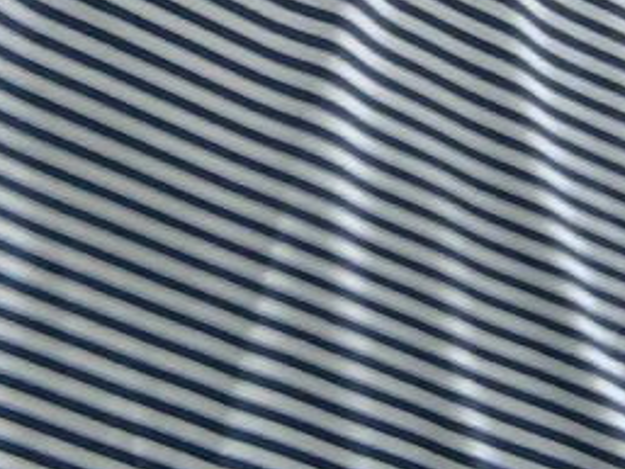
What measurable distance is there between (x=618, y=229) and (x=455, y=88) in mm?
55

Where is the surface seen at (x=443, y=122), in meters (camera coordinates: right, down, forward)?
(0.030, -0.026, 0.261)

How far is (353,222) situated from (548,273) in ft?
0.17

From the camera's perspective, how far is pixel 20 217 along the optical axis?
0.23 m

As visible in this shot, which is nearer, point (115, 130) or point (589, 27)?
point (115, 130)

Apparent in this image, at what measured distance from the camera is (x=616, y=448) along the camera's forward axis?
0.28 metres

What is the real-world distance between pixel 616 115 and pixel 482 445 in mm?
86

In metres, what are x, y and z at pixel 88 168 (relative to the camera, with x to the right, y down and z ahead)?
(-0.046, -0.014, 0.234)

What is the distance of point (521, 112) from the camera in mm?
265

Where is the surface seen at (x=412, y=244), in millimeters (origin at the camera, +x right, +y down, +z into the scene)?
(23, 2, 258)

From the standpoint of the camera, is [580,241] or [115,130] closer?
[115,130]

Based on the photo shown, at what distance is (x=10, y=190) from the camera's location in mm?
228

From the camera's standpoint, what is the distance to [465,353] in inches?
10.31

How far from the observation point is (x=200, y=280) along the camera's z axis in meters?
0.24

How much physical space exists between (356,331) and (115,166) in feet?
0.21

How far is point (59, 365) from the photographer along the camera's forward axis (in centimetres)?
23.1

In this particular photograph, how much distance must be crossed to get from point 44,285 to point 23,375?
0.060 feet

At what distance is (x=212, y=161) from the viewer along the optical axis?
24.3cm

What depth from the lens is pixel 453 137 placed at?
0.26 metres

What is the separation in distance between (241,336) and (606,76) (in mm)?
110
